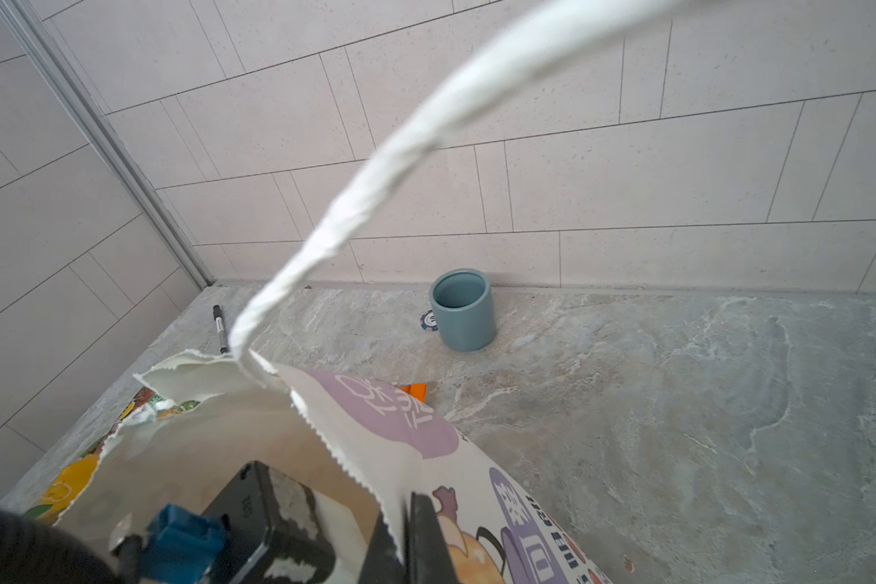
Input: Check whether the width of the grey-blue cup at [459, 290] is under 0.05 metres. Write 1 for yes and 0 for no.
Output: 0
